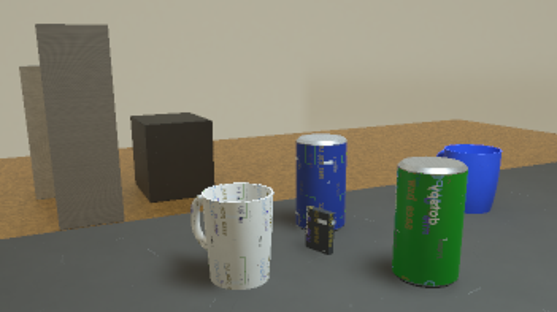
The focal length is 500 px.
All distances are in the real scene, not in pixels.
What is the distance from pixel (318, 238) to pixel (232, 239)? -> around 5.6 inches
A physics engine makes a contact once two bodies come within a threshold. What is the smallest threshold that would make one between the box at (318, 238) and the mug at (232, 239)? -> around 3.0 inches
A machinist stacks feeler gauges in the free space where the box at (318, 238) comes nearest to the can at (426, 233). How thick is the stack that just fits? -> around 2.9 inches
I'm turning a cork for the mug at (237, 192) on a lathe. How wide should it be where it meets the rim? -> around 2.8 inches
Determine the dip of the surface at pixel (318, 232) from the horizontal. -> around 90°
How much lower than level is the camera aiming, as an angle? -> around 11°
